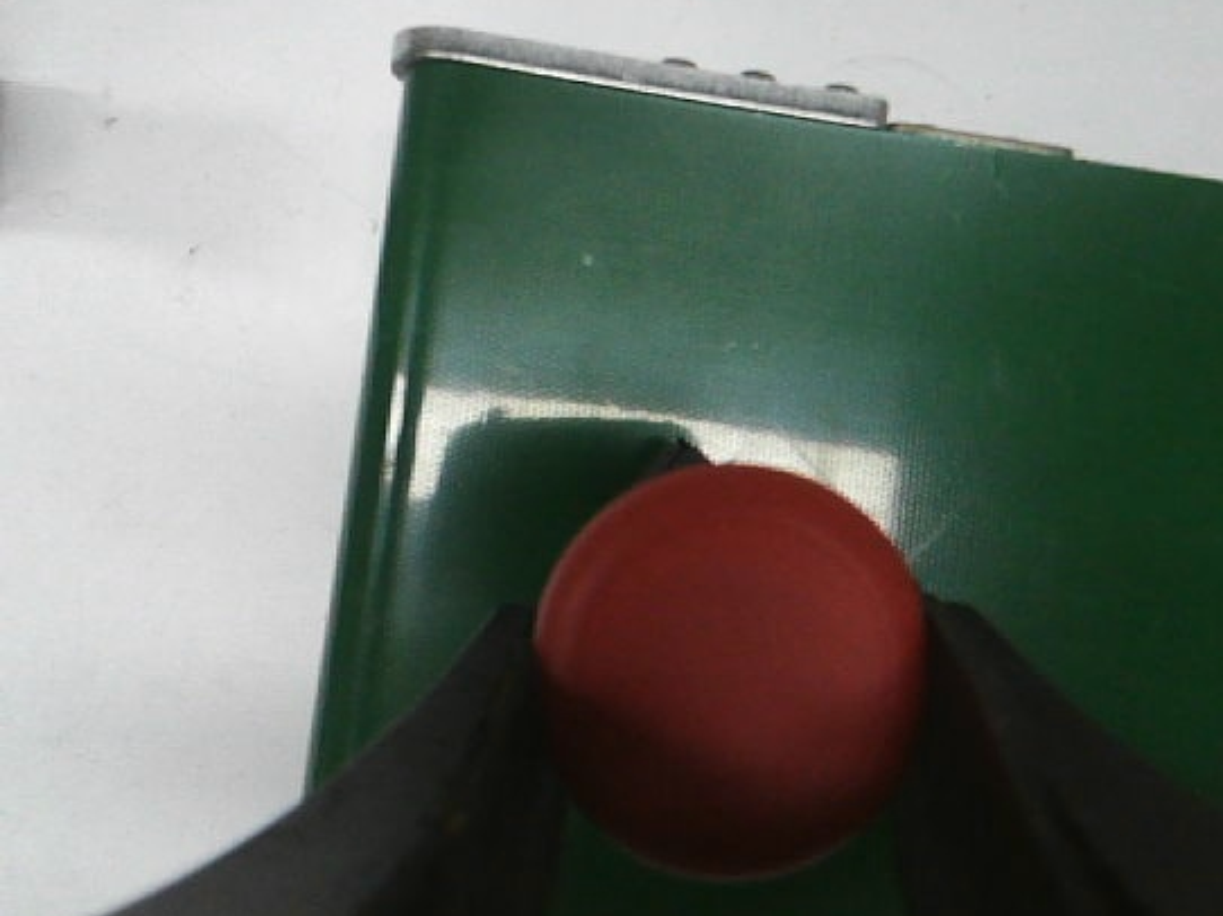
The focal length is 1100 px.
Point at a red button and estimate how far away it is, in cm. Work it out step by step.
Location: (729, 621)
Endpoints: (703, 468), (769, 871)
Span in the image = √((769 - 703)² + (871 - 468)²) = 408 px
Physical span ≈ 4.1 cm
Depth = focal length · physical span / span in the image = 1100 · 4.1 / 408 = 11.1 cm
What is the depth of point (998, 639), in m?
0.112
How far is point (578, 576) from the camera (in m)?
0.113
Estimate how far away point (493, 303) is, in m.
0.177
